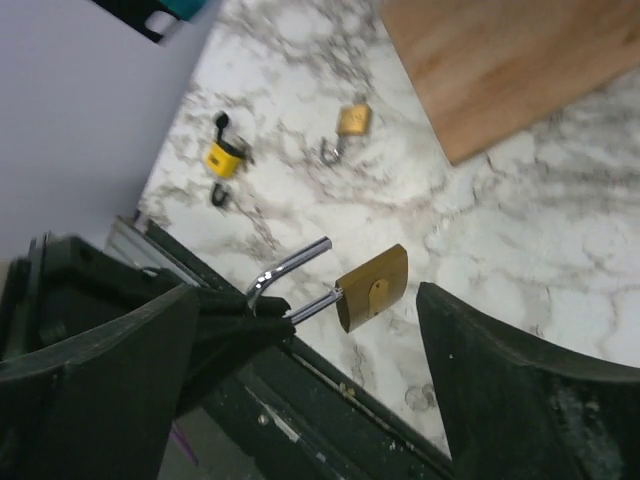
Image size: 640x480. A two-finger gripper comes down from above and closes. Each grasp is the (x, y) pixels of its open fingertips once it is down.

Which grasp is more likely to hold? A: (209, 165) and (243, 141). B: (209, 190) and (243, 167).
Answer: A

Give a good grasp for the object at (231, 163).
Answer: [[219, 181], [234, 136]]

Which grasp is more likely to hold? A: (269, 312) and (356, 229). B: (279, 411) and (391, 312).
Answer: A

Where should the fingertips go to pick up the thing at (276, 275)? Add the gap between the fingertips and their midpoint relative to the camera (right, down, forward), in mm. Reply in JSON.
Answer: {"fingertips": [[289, 243], [330, 306]], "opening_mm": 50, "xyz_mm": [-8, 18, 228]}

